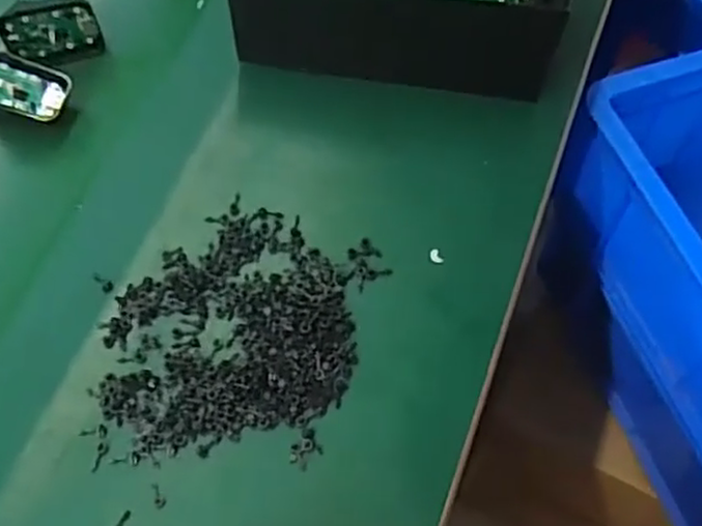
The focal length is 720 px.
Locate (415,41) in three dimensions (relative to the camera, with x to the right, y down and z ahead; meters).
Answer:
(0.047, -0.157, 0.540)

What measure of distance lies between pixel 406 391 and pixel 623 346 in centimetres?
32.7

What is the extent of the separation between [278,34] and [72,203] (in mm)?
190

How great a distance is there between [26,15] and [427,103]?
0.30 metres

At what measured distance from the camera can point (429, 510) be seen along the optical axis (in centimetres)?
40.3

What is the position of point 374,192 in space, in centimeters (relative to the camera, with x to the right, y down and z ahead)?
(1.7, -4.7, 51.1)

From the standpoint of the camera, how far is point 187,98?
1.807 feet

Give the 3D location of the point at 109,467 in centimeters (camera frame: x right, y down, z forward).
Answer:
(-14.2, 12.2, 41.6)

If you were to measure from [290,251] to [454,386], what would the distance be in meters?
0.14

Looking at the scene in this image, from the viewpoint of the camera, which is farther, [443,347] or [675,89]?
[675,89]

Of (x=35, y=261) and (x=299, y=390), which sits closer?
(x=299, y=390)

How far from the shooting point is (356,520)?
1.334 ft

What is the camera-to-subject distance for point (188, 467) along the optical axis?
419 millimetres

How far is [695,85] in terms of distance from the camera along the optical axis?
0.63 metres

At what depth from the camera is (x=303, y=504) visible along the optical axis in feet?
1.35

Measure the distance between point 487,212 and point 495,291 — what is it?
60 millimetres

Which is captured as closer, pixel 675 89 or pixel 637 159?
pixel 637 159

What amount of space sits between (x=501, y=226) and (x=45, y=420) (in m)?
0.32

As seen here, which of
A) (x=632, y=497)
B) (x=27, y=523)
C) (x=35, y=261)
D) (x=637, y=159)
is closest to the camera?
(x=27, y=523)

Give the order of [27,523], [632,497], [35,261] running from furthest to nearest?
[632,497]
[35,261]
[27,523]

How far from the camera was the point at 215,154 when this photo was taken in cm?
52.9

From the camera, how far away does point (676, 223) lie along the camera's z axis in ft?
1.77

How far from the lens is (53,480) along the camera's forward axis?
16.14 inches
